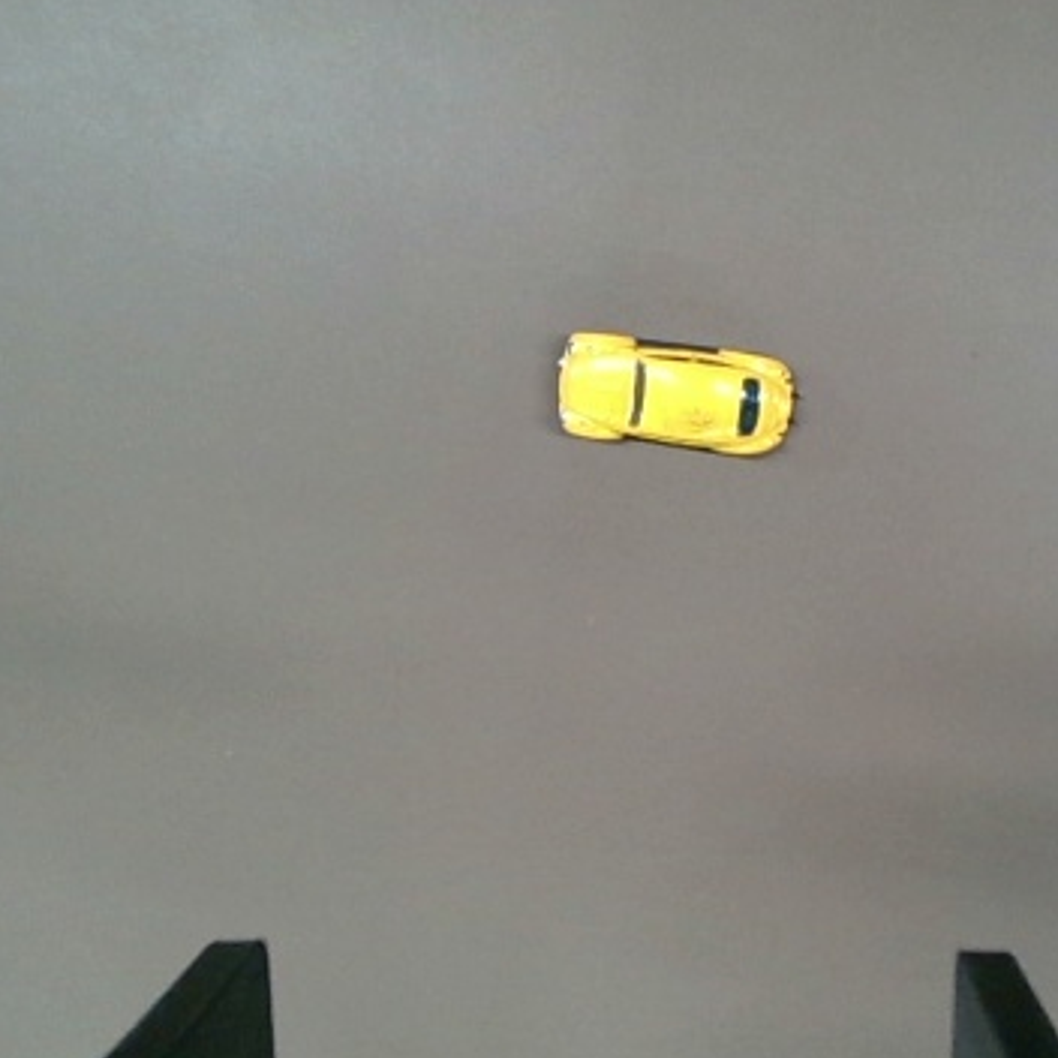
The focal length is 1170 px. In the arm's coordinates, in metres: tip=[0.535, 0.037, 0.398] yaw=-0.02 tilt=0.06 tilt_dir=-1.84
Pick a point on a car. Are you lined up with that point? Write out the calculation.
Car: pixel (674, 392)
Going straight down, the gripper lands at: (680, 530)
Offset right in the picture ≈ -0.001 m
Offset up in the picture ≈ 0.067 m
Picture right, in the arm's axes = (cos(yaw), sin(yaw)) = (cos(-0.02), sin(-0.02)) = (1.000, -0.020)
Picture up, in the arm's axes = (-sin(yaw), cos(yaw)) = (0.020, 1.000)
Move = offset right × picture right + offset up × picture up = -0.001 × (1.000, -0.020) + 0.067 × (0.020, 1.000) = (0.000, 0.067) m
Target = tip + move = (0.535, 0.037) + (0.000, 0.067) = (0.535, 0.104) m
Distance to move = √(0.000² + 0.067²) = 0.067 m
Lined up (within 0.02 m)? 0.067 ≥ 0.02, so no
